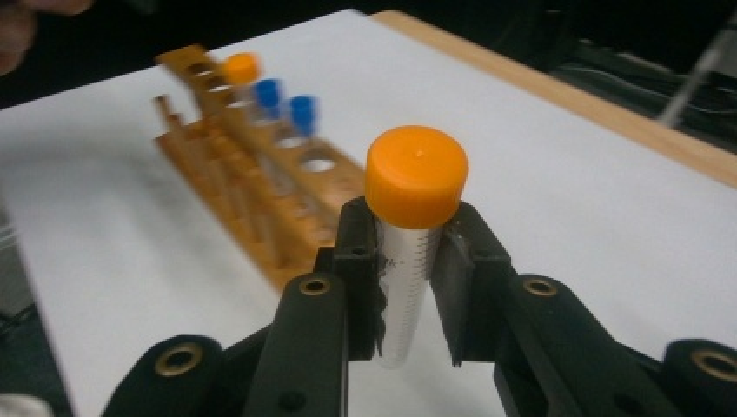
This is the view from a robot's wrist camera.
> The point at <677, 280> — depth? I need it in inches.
Around 11 in.
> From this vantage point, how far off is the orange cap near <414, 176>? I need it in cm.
Roughly 6 cm.
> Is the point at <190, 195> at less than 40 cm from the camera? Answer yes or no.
Yes.
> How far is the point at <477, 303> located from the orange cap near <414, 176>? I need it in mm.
Best guess: 30 mm.
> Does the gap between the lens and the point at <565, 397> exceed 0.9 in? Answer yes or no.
Yes.
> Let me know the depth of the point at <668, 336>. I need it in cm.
25 cm, roughly.
